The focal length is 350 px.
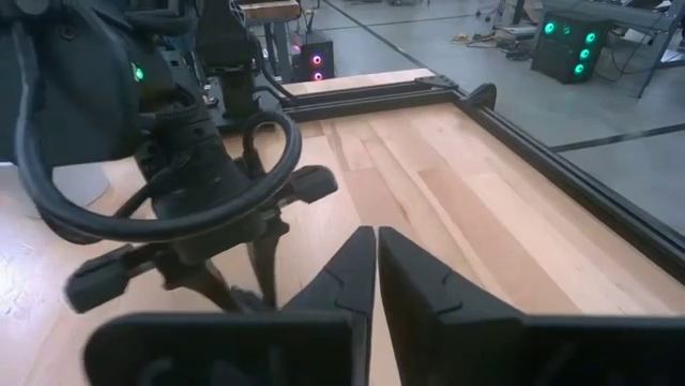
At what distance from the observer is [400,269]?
76 mm

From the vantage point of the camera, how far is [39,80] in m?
0.143

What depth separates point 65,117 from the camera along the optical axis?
147 mm

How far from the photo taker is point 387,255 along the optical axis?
0.086 metres

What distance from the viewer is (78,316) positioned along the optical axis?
0.293m

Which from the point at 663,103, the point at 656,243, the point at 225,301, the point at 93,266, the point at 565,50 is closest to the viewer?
the point at 93,266

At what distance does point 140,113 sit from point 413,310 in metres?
0.152

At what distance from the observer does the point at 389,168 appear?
1.496 feet

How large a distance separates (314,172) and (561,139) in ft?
7.484

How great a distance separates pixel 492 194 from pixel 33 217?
1.755ft

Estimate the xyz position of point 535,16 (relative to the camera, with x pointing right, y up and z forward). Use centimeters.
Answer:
(203.3, 181.5, 362.2)

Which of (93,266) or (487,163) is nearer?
(93,266)

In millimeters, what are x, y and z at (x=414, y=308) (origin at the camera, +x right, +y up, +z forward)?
(14, -23, 67)

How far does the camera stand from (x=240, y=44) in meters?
0.475

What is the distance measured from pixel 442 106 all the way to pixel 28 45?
0.565 metres

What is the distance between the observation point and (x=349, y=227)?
36.9 cm

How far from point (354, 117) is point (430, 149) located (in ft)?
0.515

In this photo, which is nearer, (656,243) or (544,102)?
(656,243)

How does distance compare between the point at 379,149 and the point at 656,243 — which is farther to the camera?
the point at 379,149

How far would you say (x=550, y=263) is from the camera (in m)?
0.318

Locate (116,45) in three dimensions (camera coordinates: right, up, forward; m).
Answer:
(-0.096, 0.061, 0.147)

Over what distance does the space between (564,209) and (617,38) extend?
10.794 ft

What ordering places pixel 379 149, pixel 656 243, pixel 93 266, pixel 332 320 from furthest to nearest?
pixel 379 149
pixel 656 243
pixel 93 266
pixel 332 320
